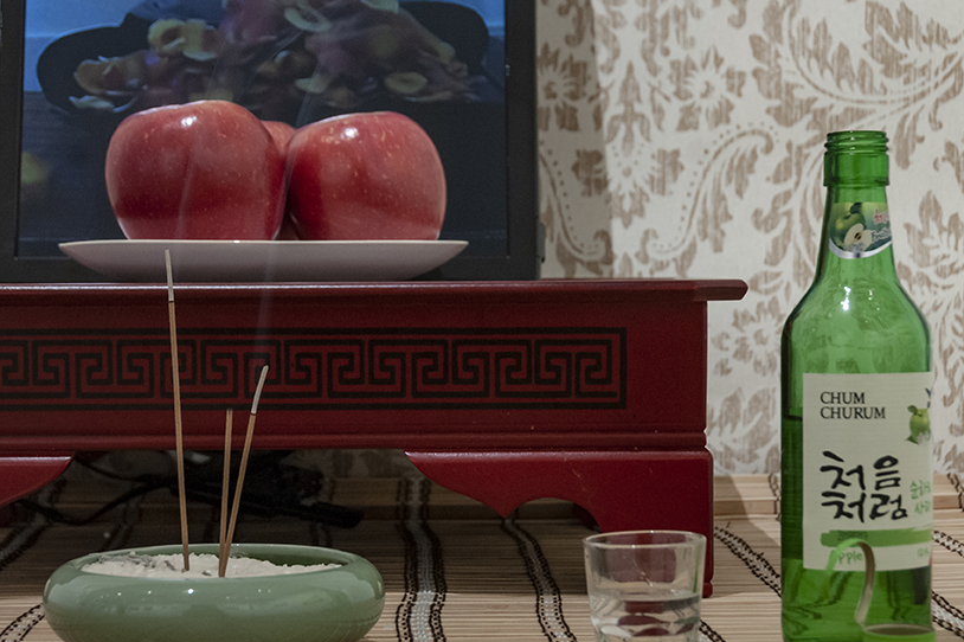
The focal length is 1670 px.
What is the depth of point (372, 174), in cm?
87.6
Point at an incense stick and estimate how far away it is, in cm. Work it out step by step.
Position in the image: (177, 409)
Edges: (167, 248), (186, 570)
Size in the image = √((186 − 167)² + (570 − 248)²) = 323 px
Actual size ≈ 13.5 cm
Distance = focal length × actual size ÷ size in the image = 1670 × 13.5 ÷ 323 = 69.8 cm
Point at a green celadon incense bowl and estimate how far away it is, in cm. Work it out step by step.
Position in the image: (216, 615)
Edges: (47, 620), (381, 608)
Size in the image = √((381 − 47)² + (620 − 608)²) = 334 px
Actual size ≈ 13.4 cm
Distance = focal length × actual size ÷ size in the image = 1670 × 13.4 ÷ 334 = 67.0 cm
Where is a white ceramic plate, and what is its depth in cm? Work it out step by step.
Position in the image: (264, 258)
Edges: (72, 258), (463, 248)
Size in the image = √((463 − 72)² + (258 − 248)²) = 391 px
Actual size ≈ 19.6 cm
Distance = focal length × actual size ÷ size in the image = 1670 × 19.6 ÷ 391 = 83.7 cm
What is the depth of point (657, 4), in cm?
108.5
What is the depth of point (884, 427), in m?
0.666
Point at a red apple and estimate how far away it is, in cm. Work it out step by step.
Position in the image: (195, 174)
Edges: (105, 165), (283, 181)
Size in the image = √((283 − 105)² + (181 − 165)²) = 179 px
Actual size ≈ 9.2 cm
Distance = focal length × actual size ÷ size in the image = 1670 × 9.2 ÷ 179 = 85.8 cm
